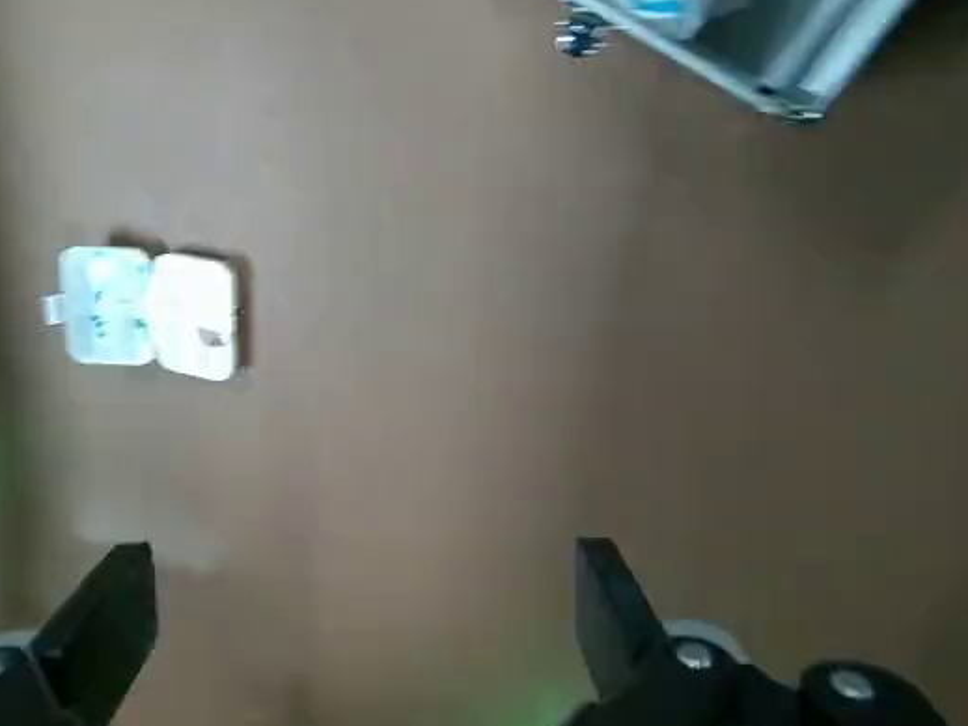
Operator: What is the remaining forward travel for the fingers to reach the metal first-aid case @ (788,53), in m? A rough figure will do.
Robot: 0.31 m along the approach axis.
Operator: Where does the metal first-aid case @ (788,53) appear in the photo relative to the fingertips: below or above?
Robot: The metal first-aid case @ (788,53) appears above the fingertips in the photo.
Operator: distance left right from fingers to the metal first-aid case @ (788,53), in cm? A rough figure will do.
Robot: Close to 24 cm right.
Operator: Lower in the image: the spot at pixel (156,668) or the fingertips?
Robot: In the image, the spot at pixel (156,668) appears lower than the fingertips.
